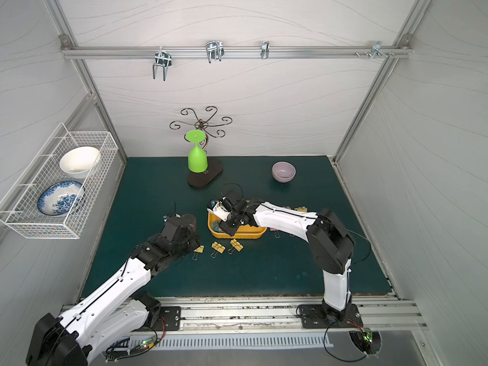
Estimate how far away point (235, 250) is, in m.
0.903
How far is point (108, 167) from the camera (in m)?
0.756
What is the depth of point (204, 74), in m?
0.921
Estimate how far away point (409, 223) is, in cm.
78.7
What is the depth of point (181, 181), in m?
1.137
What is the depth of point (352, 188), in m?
1.170
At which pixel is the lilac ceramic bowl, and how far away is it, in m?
(283, 172), 1.146 m
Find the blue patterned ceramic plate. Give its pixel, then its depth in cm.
(62, 195), 66.6 cm
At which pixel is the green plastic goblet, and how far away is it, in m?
(198, 159), 0.914 m
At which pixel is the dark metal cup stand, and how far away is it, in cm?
(188, 121), 93.9 cm
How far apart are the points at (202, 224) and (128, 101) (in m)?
0.635
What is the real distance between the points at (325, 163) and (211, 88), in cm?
74.9
